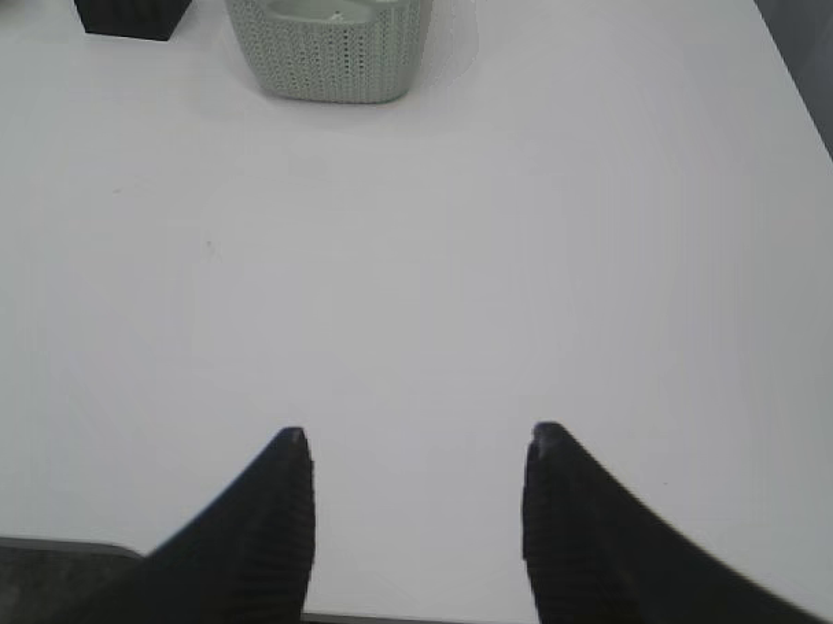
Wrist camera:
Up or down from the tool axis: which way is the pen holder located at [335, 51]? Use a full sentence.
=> In the gripper's own frame, the vertical direction toward the pen holder located at [335, 51] is up.
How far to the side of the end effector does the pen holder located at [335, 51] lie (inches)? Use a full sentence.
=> The off-center distance of the pen holder located at [335, 51] from the gripper centerline is 1.9 inches to the left.
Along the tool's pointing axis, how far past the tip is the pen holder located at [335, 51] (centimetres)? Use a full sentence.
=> Projected onto the approach axis, the distance from the fingertips to the pen holder located at [335, 51] comes to 41.6 centimetres.
